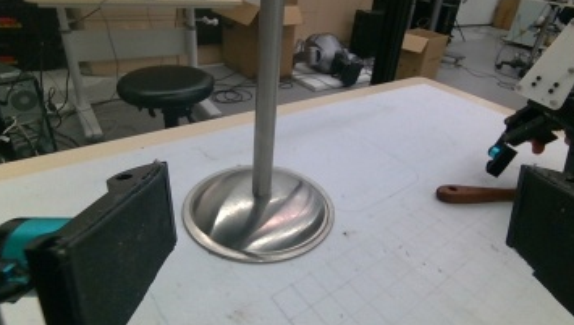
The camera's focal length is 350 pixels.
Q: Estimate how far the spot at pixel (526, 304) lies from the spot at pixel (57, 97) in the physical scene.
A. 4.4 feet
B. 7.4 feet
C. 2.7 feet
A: B.
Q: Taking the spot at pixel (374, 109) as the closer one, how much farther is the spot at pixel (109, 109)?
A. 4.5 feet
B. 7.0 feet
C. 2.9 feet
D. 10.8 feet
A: A.
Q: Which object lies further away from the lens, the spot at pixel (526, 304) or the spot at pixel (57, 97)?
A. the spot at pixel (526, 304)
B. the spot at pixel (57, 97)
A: B.
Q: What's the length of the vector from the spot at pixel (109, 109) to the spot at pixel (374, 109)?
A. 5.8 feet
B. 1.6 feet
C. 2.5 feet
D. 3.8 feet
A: A.
